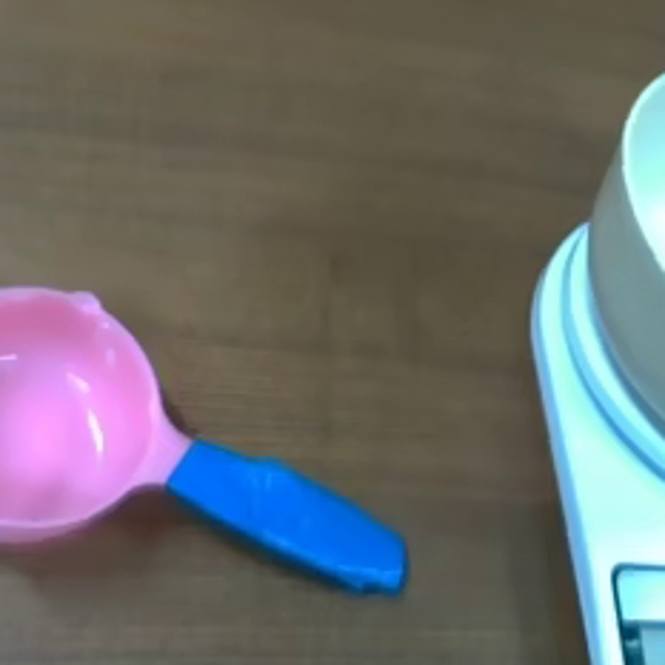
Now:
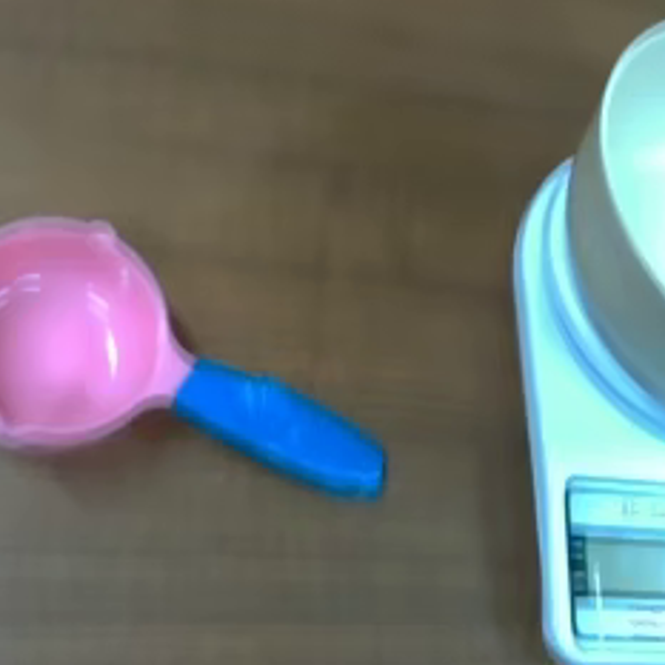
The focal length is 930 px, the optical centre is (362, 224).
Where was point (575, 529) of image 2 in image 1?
[627, 624]
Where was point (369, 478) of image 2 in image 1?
[389, 573]
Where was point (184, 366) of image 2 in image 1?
[178, 449]
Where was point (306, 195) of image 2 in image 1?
[305, 269]
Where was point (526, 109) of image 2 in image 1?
[530, 179]
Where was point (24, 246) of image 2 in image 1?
out of view
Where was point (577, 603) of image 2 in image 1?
out of view
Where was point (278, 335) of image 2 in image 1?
[280, 418]
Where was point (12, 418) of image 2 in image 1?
out of view
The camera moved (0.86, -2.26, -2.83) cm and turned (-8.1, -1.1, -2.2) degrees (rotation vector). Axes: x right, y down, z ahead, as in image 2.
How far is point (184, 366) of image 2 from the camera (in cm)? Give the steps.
Same point in image 1: (178, 449)
Lens distortion: small
Without the rotation = (178, 449) rotated by (8.1, 1.1, 2.2) degrees = (195, 306)
Disparity in y = 306 - 366 = -60 px
Pixels from centre = 306 - 224 = 82 px
Depth = (focal length * move down - pixels from centre * move ahead) / disparity = (930 * (-2.26) - 82 * (-2.83)) / (-60) = (-2101.8 - (-232.06)) / (-60) = -1869.74 / (-60) = 31.2 cm
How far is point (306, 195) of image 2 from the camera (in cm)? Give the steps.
Same point in image 1: (305, 269)
Lens distortion: small
Without the rotation = (305, 269) rotated by (8.1, 1.1, 2.2) degrees = (324, 135)
Disparity in y = 135 - 195 = -60 px
Pixels from centre = 135 - 224 = -89 px
Depth = (focal length * move down - pixels from centre * move ahead) / disparity = (930 * (-2.26) - (-89) * (-2.83)) / (-60) = (-2101.8 - 251.87) / (-60) = -2353.67 / (-60) = 39.2 cm
